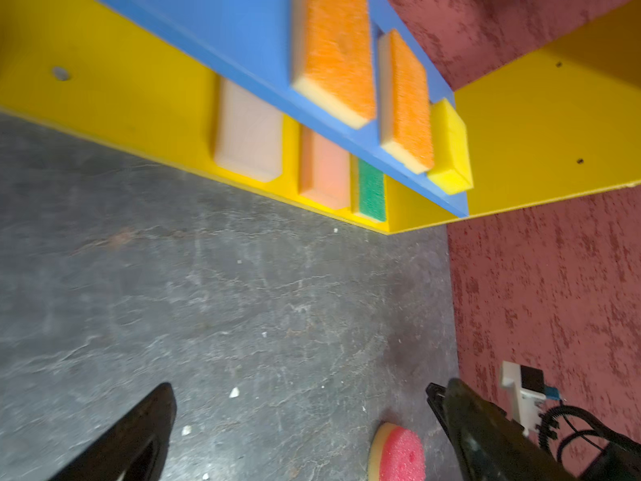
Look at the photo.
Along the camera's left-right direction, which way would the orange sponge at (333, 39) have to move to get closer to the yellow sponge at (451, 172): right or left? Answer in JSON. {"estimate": "right"}
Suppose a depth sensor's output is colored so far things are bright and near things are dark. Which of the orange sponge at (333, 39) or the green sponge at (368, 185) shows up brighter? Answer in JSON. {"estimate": "the green sponge"}
